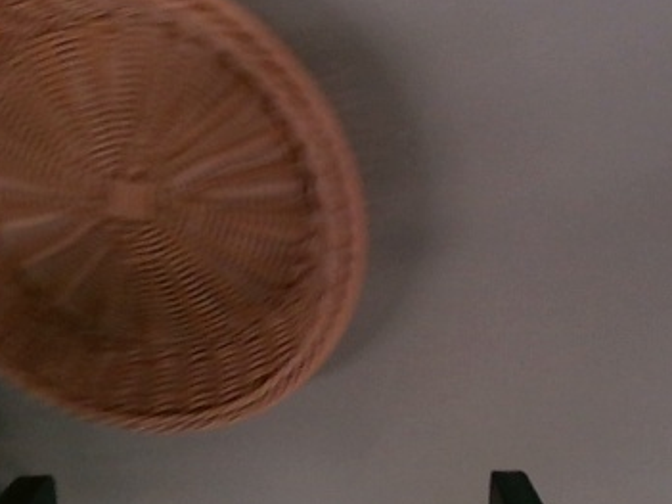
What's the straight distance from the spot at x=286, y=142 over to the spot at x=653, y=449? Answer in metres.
Around 0.323 metres
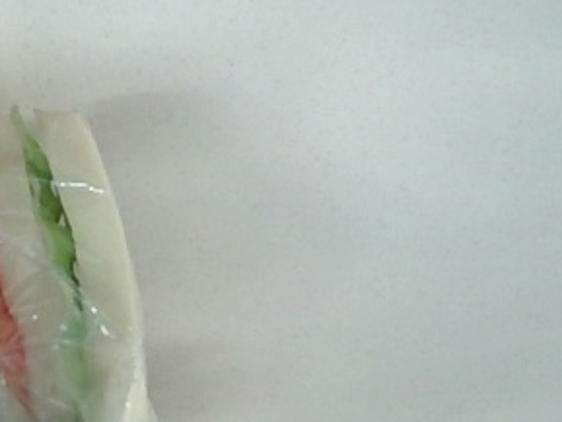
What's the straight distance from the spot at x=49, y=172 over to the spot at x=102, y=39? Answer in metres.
Around 0.070 metres
